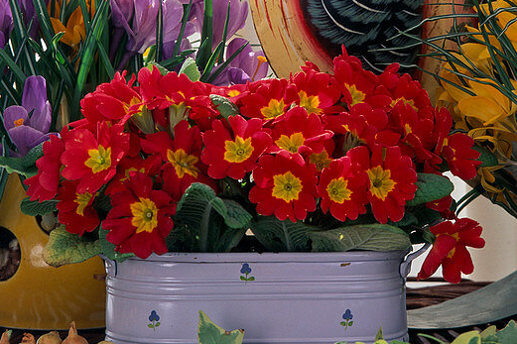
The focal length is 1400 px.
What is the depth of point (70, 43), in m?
0.817
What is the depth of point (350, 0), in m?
0.846
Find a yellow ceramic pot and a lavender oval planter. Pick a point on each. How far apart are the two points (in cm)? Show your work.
Yellow ceramic pot: pixel (33, 280), depth ≈ 79.5 cm
Lavender oval planter: pixel (251, 304), depth ≈ 70.9 cm
Difference in the image plane ≈ 13.1 cm
Depth difference = 79.5 − 70.9 = 8.6 cm
Distance = √(difference in the image plane² + depth difference²) = √(13.1² + 8.6²) = 15.7 cm
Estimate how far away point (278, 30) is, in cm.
86.2
